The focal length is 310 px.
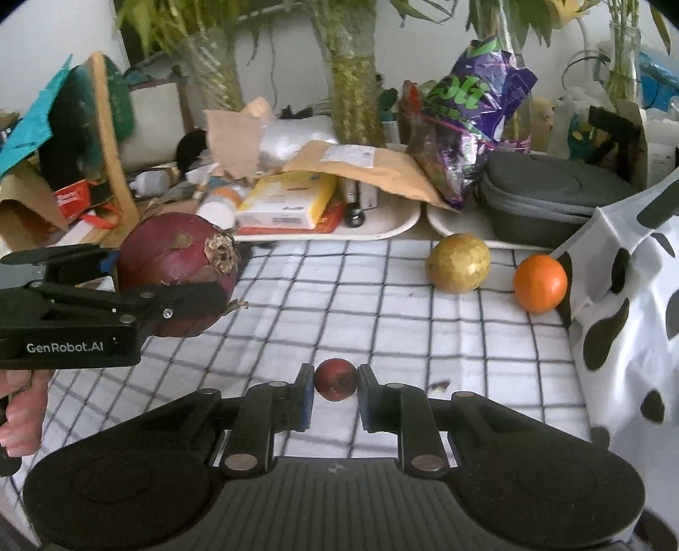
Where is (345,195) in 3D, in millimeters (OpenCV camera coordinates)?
(13, -129, 397)

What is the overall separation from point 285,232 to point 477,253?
0.224m

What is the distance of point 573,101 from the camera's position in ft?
0.988

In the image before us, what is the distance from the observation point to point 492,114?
0.936 feet

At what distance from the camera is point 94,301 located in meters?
0.102

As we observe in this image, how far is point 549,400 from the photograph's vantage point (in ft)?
0.621

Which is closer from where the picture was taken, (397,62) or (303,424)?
(303,424)

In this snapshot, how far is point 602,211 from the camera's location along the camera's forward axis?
0.667 feet

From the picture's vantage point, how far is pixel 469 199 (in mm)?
338

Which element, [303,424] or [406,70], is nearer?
[303,424]

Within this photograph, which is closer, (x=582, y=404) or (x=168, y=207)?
(x=582, y=404)

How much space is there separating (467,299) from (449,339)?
4.9 cm

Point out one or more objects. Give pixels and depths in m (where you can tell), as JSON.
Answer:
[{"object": "black-spotted white cloth", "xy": [628, 305]}, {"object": "small red fruit", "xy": [336, 378], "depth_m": 0.125}, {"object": "yellow-brown round fruit", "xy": [458, 263], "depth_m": 0.250}, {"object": "purple snack bag", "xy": [463, 119], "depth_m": 0.293}, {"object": "grey case", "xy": [548, 195], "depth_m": 0.243}, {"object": "checked tablecloth", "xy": [382, 322], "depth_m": 0.271}]

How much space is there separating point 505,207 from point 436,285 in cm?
10.4

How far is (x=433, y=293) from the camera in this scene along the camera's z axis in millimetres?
285

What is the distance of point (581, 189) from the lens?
23.6 cm

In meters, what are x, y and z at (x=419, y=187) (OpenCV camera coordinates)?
(0.094, -0.121, 0.334)

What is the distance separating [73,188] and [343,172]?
0.818 m
